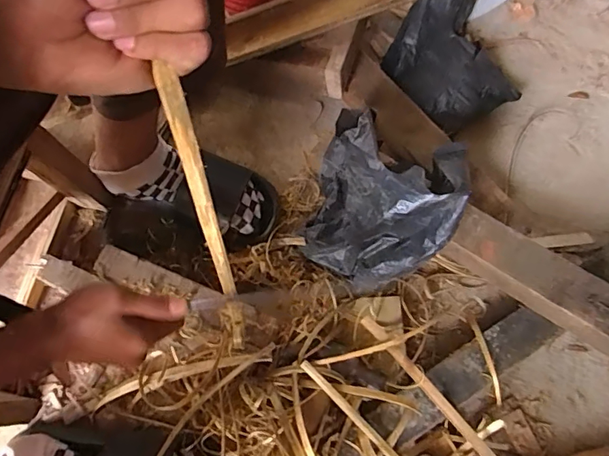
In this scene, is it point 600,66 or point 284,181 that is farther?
point 600,66

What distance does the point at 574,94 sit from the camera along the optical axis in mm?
775

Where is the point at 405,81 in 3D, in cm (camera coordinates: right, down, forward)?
(16.3, -23.7, 75.0)

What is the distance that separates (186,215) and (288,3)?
1.092ft

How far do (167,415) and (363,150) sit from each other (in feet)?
1.361

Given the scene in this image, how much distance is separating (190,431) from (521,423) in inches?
16.27

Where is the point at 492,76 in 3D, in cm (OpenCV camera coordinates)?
(29.6, -23.8, 72.6)

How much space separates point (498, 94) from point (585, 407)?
461 mm

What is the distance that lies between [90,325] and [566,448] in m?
0.575

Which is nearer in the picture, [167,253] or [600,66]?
[167,253]

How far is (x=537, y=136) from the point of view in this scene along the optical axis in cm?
75.4

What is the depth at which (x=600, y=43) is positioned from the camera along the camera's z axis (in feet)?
2.654

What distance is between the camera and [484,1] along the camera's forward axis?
0.768 m

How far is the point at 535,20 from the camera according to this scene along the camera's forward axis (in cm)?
81.9

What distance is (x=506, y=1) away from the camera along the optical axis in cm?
81.7

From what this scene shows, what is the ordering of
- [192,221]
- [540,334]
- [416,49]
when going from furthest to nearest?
[416,49] > [192,221] > [540,334]

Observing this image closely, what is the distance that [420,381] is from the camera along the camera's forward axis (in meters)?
0.547

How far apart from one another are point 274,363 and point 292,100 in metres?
0.435

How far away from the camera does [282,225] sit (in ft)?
2.183

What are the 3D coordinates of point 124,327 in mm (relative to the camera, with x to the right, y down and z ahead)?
(-165, 91, 432)

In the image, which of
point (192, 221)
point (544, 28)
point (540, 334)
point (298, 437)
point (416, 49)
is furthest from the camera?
point (544, 28)

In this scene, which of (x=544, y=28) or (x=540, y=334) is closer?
(x=540, y=334)

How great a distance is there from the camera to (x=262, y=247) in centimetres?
63.7
